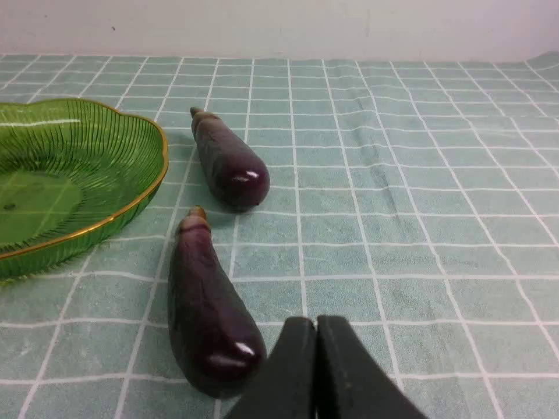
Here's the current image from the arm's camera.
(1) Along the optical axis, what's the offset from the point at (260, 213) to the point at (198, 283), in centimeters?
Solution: -13.1
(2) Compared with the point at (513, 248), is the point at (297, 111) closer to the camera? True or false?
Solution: False
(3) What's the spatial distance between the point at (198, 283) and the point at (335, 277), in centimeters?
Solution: 10.4
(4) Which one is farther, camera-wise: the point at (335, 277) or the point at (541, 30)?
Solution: point at (541, 30)
